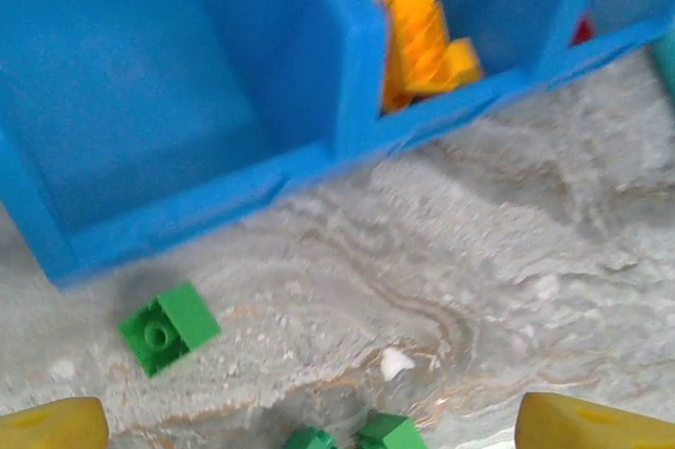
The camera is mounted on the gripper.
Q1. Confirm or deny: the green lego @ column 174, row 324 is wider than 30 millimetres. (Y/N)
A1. Y.

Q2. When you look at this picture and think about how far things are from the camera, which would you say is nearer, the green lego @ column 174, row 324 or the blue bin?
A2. The green lego.

